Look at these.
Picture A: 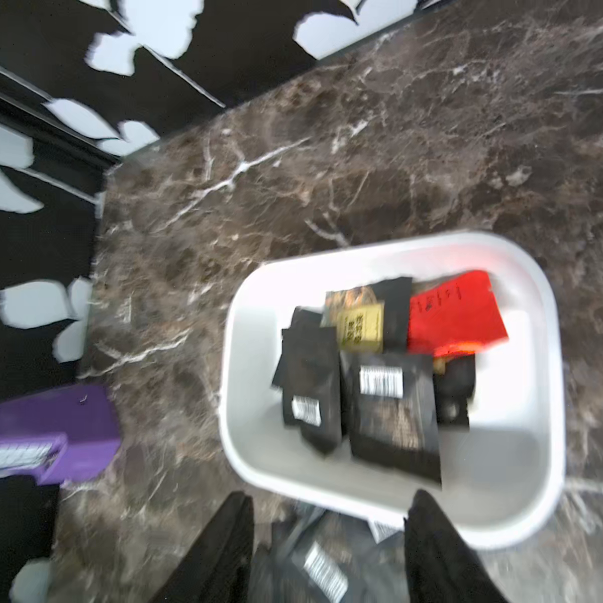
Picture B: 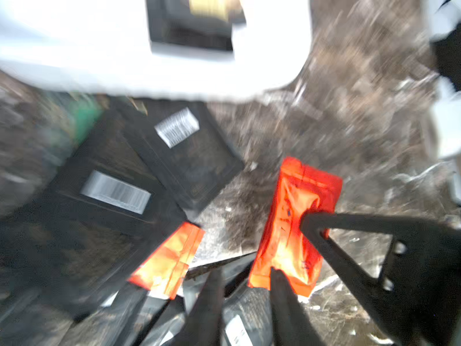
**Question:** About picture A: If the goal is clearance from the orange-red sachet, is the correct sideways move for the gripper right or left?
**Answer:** left

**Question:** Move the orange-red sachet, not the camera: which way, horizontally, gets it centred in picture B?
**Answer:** right

